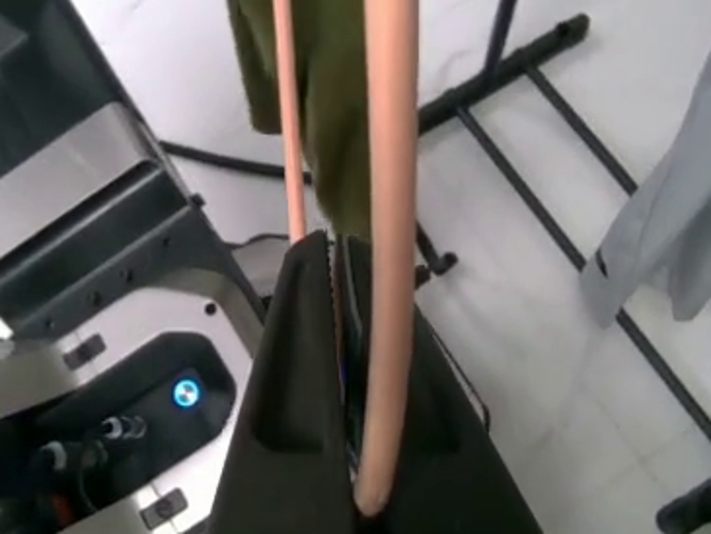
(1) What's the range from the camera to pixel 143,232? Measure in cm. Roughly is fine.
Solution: Depth: 39 cm.
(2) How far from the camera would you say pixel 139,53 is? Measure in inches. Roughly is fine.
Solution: It's roughly 47 in from the lens.
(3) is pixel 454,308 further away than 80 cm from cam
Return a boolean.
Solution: True
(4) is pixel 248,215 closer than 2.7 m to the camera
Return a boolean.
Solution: True
